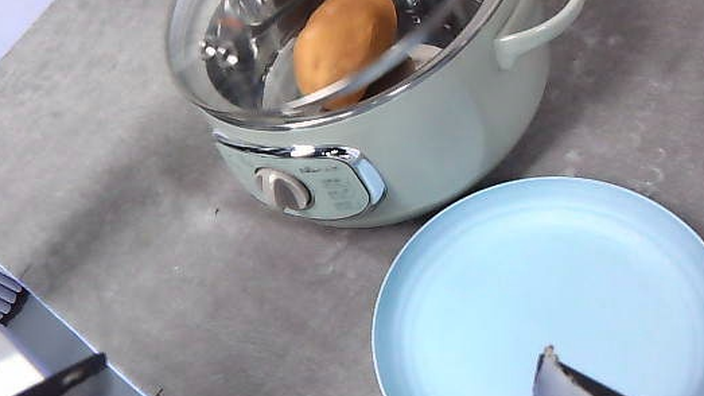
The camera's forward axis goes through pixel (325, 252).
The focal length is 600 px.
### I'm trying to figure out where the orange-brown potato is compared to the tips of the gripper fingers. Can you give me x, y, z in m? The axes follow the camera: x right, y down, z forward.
(0.016, -0.179, 0.283)

